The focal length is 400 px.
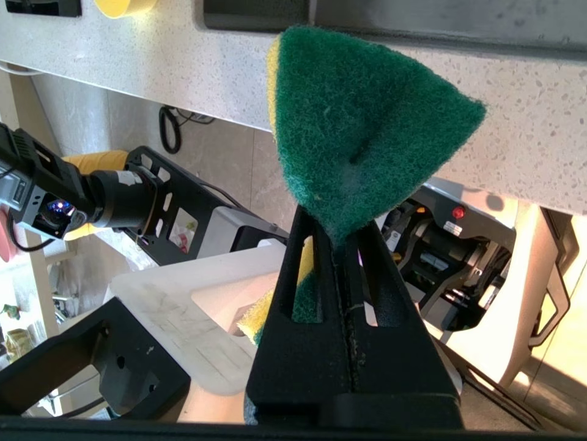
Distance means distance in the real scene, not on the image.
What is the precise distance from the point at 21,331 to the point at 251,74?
1543 millimetres

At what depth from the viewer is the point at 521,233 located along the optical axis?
0.879m

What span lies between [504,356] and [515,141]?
86.7cm

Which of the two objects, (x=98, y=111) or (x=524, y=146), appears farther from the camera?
(x=98, y=111)

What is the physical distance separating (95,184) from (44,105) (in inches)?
126.92

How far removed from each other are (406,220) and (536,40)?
0.692 meters

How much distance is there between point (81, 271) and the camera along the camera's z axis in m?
3.414

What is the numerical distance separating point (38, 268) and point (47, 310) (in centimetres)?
16.3

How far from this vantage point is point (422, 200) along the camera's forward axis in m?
1.036

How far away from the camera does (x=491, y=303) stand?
98.7 centimetres

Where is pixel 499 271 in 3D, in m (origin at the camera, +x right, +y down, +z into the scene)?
(0.550, 0.135, 1.053)

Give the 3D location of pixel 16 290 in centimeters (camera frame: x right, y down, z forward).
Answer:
(-102.5, 25.6, 144.5)

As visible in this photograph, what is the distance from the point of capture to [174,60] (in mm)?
521

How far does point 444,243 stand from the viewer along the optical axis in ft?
3.411

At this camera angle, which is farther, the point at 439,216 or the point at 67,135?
the point at 67,135

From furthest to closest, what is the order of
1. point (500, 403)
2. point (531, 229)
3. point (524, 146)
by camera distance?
point (531, 229)
point (500, 403)
point (524, 146)

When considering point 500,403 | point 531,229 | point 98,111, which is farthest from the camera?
point 98,111

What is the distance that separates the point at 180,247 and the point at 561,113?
0.496 m

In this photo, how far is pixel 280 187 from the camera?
5.407 ft

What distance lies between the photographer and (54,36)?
725 mm

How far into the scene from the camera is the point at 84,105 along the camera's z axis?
2683 mm

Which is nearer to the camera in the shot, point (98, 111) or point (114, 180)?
point (114, 180)

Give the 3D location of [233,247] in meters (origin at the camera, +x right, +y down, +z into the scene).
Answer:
(-0.081, 0.035, 0.526)
